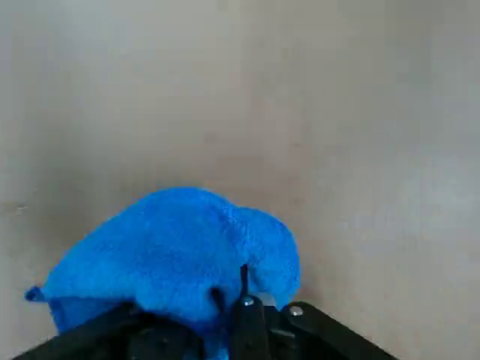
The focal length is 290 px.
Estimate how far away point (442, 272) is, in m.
0.242
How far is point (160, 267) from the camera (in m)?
0.106
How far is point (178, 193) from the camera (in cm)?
13.3
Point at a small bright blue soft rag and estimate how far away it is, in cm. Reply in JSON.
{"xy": [178, 244], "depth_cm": 11.5}
